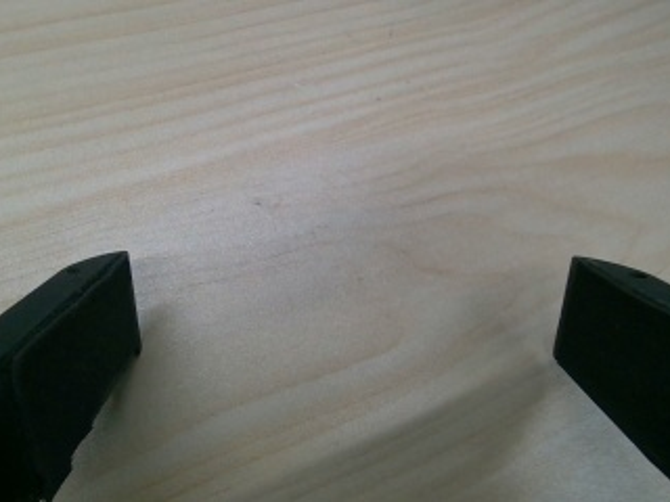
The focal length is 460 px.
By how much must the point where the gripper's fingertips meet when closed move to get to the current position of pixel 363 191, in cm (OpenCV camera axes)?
(0.5, -2.3, 0.3)

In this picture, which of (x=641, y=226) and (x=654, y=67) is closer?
(x=641, y=226)

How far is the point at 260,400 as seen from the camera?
9.5 cm

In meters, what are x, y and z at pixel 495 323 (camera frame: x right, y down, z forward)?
(0.037, 0.017, 0.107)

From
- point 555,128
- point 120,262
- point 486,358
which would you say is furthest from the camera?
point 555,128

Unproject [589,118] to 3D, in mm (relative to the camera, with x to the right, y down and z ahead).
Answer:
(73, -38, 134)

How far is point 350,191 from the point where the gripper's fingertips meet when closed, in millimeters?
23

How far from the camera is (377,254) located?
4.35 inches

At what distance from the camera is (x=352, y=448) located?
0.093 meters

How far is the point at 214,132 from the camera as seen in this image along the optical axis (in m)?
0.120

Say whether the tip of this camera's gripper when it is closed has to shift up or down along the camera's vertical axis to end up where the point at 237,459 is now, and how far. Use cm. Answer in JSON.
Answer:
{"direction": "down", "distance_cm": 3.4}

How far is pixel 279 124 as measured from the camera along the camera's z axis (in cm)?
12.3

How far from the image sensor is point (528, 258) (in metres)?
0.114

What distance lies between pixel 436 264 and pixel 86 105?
102 millimetres

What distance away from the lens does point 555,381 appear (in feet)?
0.337

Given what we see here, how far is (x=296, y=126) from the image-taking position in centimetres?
12.3

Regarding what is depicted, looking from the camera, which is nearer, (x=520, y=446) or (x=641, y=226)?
(x=520, y=446)

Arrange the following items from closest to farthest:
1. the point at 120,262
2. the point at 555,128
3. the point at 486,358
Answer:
the point at 120,262 → the point at 486,358 → the point at 555,128

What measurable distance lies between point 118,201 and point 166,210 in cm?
1.2

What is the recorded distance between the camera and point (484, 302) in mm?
108

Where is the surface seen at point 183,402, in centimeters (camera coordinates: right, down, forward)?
(-3.2, 3.2, 9.3)

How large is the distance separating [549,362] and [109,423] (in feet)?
0.313

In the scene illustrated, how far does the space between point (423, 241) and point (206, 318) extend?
0.055 meters

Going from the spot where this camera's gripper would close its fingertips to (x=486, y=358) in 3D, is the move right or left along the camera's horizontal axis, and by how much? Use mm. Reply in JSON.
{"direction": "right", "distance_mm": 31}

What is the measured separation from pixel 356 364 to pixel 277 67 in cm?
8.7

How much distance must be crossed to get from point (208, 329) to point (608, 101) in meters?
0.130

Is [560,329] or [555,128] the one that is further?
[555,128]
